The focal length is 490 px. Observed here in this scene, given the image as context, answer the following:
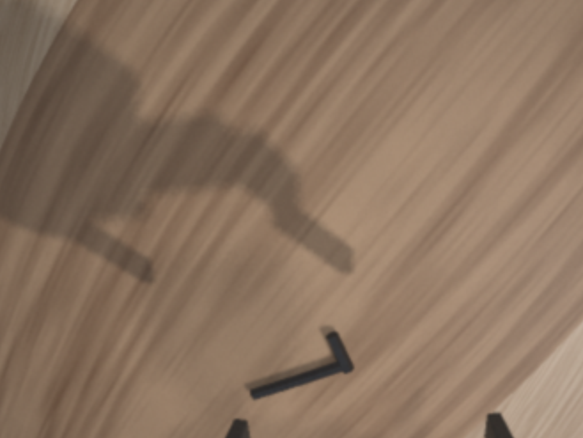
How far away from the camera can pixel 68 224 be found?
178mm

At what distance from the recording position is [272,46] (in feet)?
0.505

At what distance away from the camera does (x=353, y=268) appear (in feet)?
0.563

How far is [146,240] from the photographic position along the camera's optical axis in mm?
177

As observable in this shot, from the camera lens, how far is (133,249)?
0.178m

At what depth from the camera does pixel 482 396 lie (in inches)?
7.14

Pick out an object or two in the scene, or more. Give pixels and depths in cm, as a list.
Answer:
- hex key [310, 375]: 18.0 cm

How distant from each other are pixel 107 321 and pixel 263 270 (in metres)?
0.071

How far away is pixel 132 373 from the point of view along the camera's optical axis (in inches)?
7.63

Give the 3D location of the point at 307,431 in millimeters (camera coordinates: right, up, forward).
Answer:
(5, -90, 193)

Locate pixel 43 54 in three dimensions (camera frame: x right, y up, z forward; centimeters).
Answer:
(-9.4, 6.2, 16.2)

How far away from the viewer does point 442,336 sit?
0.175 metres
